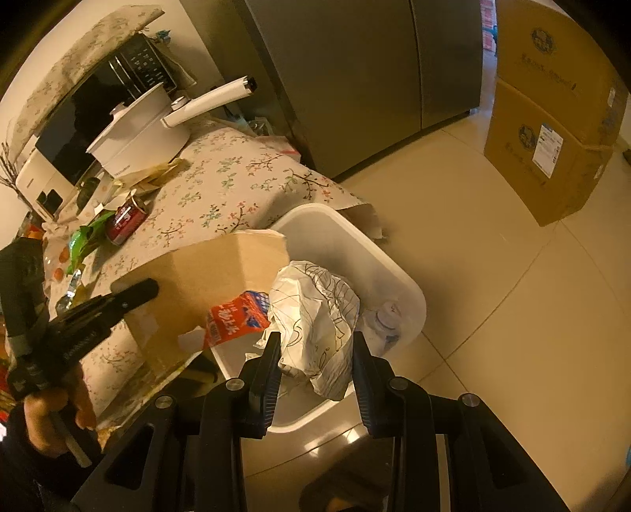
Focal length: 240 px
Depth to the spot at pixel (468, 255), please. 0.483 m
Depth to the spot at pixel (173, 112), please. 0.334 m
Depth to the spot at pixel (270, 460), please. 0.405 m
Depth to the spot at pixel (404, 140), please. 0.696 m
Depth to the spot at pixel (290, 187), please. 0.280 m
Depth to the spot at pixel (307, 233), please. 0.337 m
